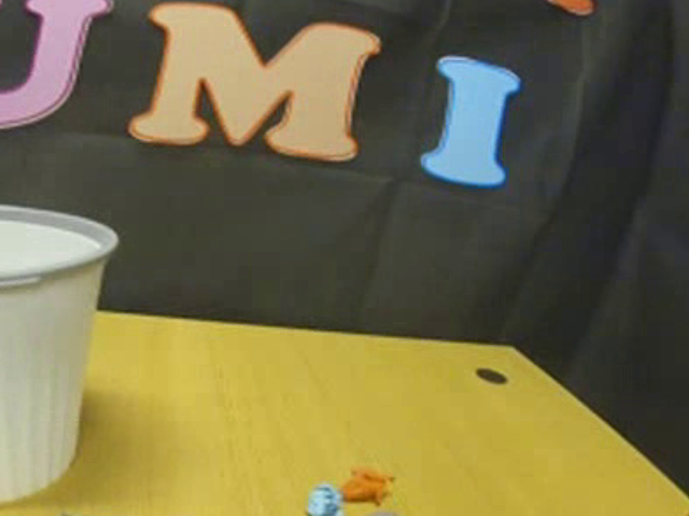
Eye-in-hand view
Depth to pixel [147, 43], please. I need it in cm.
65.8cm
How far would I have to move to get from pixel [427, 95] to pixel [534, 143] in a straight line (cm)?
21.4cm
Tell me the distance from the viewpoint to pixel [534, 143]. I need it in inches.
34.8in
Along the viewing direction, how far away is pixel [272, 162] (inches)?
29.4in
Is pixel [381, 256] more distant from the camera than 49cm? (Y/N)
Y
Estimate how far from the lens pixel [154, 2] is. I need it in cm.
64.8cm
